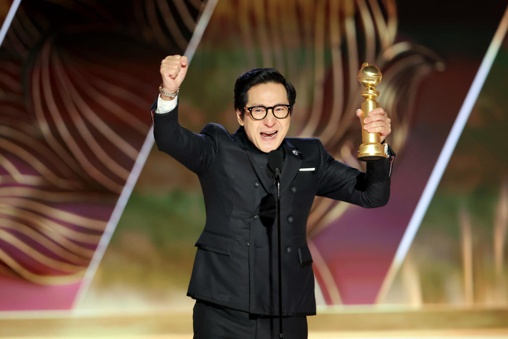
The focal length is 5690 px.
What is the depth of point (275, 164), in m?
15.89
